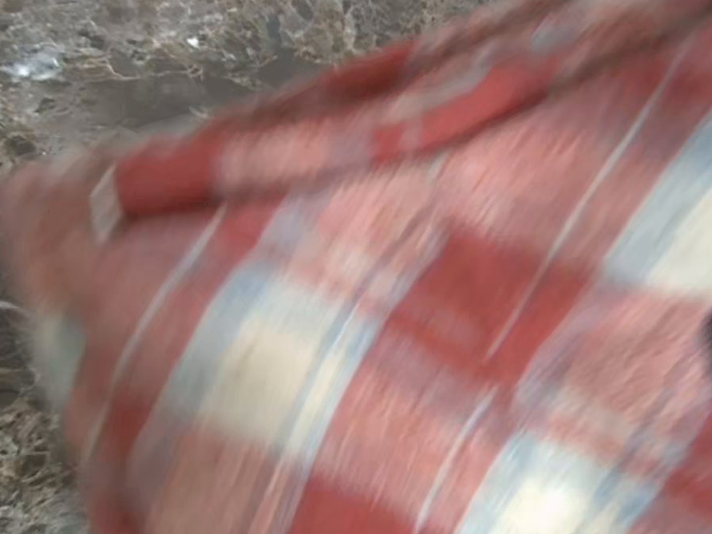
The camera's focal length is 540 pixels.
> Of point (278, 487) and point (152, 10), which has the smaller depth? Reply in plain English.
Between point (278, 487) and point (152, 10), the one more in the foreground is point (278, 487).
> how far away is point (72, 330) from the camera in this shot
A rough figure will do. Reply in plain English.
The camera sees point (72, 330) at a depth of 17 centimeters.
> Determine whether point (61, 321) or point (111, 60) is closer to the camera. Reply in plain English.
From the camera's viewpoint, the closer of point (61, 321) and point (111, 60) is point (61, 321).
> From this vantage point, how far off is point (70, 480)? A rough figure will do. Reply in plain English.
The camera sees point (70, 480) at a depth of 16 centimeters.
